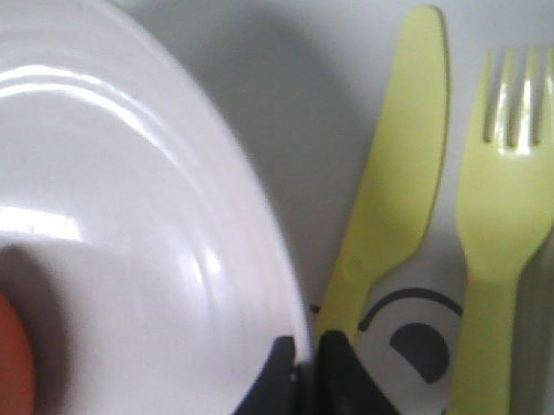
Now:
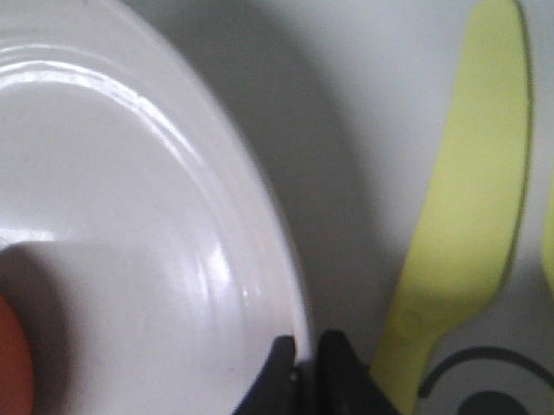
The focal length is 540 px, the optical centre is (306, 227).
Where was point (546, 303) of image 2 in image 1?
[458, 252]
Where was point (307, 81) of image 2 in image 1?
[270, 72]
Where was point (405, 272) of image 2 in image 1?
[349, 230]
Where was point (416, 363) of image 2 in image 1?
[357, 303]
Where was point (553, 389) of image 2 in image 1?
[460, 317]
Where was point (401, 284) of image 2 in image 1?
[346, 240]
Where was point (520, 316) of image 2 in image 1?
[438, 263]
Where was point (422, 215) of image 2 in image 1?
[364, 184]
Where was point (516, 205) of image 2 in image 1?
[436, 175]
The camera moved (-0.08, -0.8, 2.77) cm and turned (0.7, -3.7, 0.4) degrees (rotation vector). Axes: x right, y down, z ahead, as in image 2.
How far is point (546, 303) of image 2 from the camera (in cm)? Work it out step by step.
Match in image 1: (458, 252)
Lens distortion: small
Without the rotation = (458, 252) rotated by (-0.7, 3.7, -0.4) degrees = (497, 258)
Shift in x = 497 - 546 = -49 px
Pixels from centre = 497 - 306 = 191 px
Depth = (focal length × move right - pixels from centre × move ahead) / shift = (540 × (-0.08) - 191 × 2.77) / (-49) = (-43.2 - 529.07) / (-49) = -572.27 / (-49) = 11.7 cm
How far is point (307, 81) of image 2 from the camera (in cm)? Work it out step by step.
Match in image 1: (270, 72)
Lens distortion: small
Without the rotation = (270, 72) rotated by (-0.7, 3.7, -0.4) degrees = (304, 80)
Shift in x = 304 - 307 = -3 px, too small to triangulate
Estimated depth ≈ 15.0 cm
